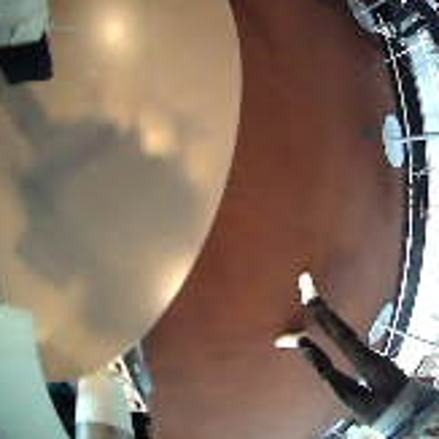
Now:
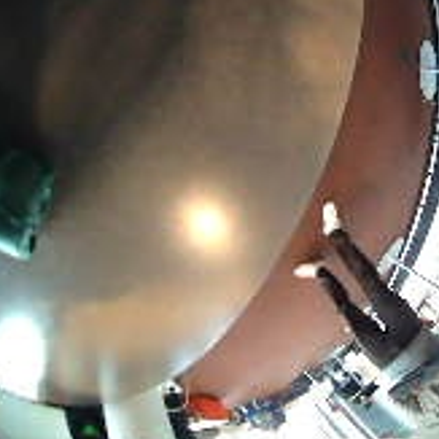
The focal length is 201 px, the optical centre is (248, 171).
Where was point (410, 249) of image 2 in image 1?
[401, 313]
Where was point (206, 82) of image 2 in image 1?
[164, 193]
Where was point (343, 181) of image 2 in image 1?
[318, 253]
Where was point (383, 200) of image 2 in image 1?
[363, 269]
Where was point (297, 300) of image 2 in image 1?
[283, 375]
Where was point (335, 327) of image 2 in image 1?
[330, 401]
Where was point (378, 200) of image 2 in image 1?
[357, 269]
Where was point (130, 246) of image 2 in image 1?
[136, 240]
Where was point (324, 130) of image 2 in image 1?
[205, 207]
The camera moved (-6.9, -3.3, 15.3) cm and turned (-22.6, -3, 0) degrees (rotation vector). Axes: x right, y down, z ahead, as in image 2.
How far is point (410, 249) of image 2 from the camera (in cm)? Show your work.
In image 1: (401, 313)
Lens distortion: too large to triangulate
Depth ~ 216.7 cm
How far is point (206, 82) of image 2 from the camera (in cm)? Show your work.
In image 1: (164, 193)
Lens distortion: too large to triangulate
Depth ~ 5.8 cm
